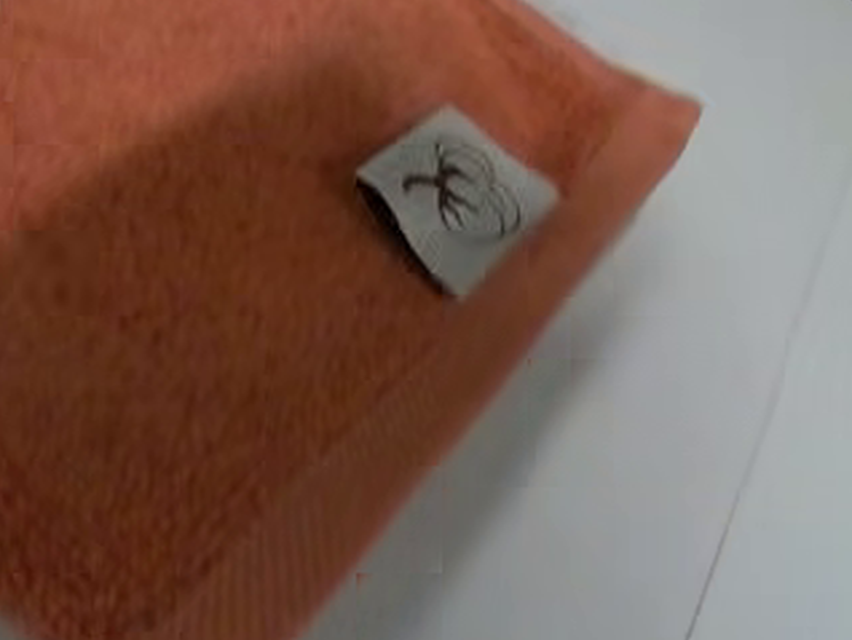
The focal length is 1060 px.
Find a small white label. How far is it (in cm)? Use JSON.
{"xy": [459, 196], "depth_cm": 24.7}
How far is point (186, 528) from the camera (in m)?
0.168
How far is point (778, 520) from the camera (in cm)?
24.6
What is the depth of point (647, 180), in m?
0.291
